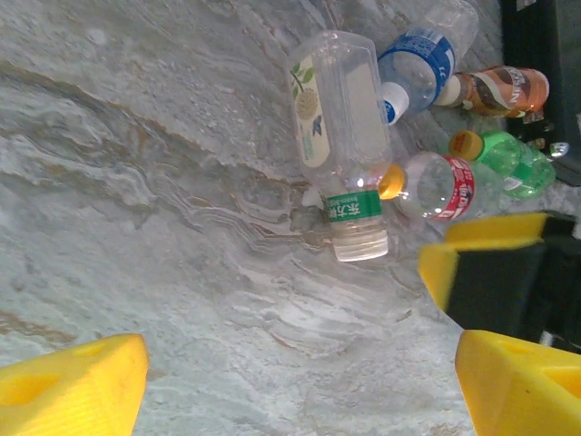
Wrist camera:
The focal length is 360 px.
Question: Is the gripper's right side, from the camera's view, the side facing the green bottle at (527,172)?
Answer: Yes.

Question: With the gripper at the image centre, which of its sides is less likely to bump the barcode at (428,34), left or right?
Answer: Left.

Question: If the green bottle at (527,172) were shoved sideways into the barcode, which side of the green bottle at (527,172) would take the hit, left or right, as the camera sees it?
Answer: Left.

